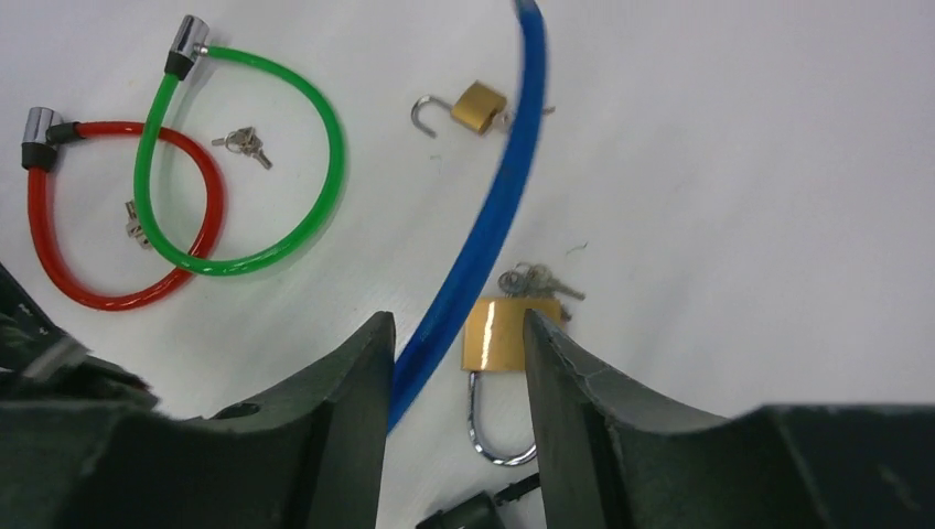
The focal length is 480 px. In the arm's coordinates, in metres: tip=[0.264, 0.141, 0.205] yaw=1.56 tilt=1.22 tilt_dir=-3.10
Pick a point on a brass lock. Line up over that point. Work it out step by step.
Brass lock: at (495, 349)
Going straight down, the gripper lands at: (504, 378)
Gap right in the image: about -0.005 m
Gap up in the image: about 0.018 m
Image right, in the arm's axes = (cos(yaw), sin(yaw)) = (cos(1.56), sin(1.56)) = (0.011, 1.000)
Image up, in the arm's axes = (-sin(yaw), cos(yaw)) = (-1.000, 0.011)
Move = gap right * image right + gap up * image up = -0.005 * (0.011, 1.000) + 0.018 * (-1.000, 0.011) = (-0.018, -0.005) m
Target = tip + move = (0.264, 0.141) + (-0.018, -0.005) = (0.246, 0.136) m
Length of the move = sqrt((-0.018)^2 + (-0.005)^2) = 0.019 m
Lined up to begin with (within 0.02 m)? 0.019 < 0.02, so yes
